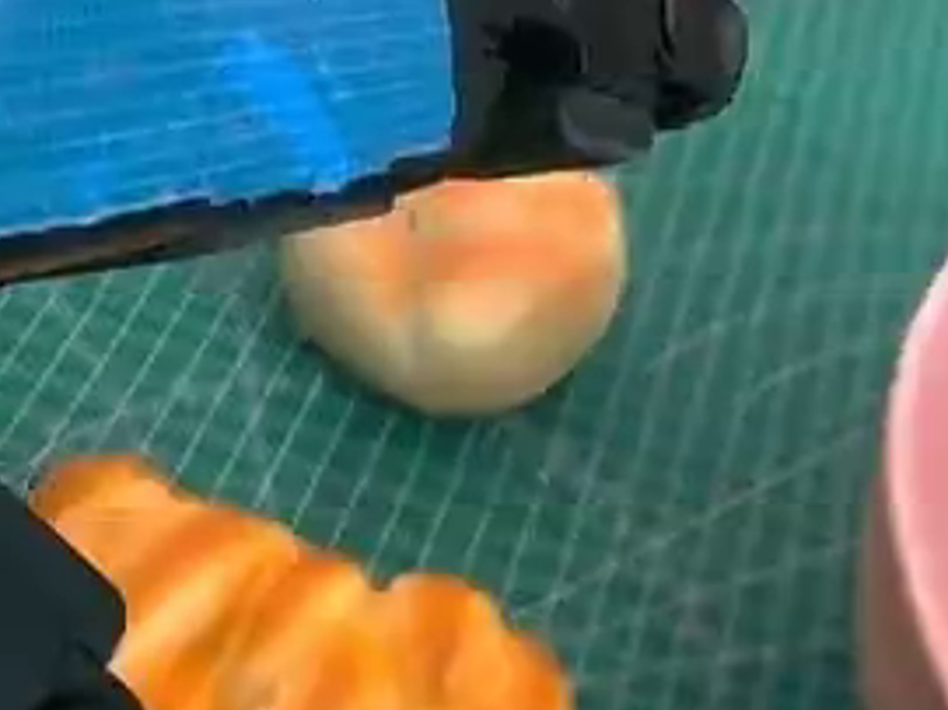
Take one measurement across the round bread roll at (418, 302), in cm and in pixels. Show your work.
True span ≈ 7.9 cm
Opposite edges: (294, 313), (625, 285)
Span in the image = √((625 - 294)² + (313 - 285)²) = 332 px
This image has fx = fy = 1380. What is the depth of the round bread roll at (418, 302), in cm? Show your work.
Depth = focal length × true span / span in the image = 1380 × 7.9 / 332 = 32.8 cm
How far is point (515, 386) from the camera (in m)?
0.321
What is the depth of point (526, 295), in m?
0.314
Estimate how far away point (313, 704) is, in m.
0.235
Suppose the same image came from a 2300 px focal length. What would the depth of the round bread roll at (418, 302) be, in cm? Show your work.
Depth = focal length × true span / span in the image = 2300 × 7.9 / 332 = 54.7 cm
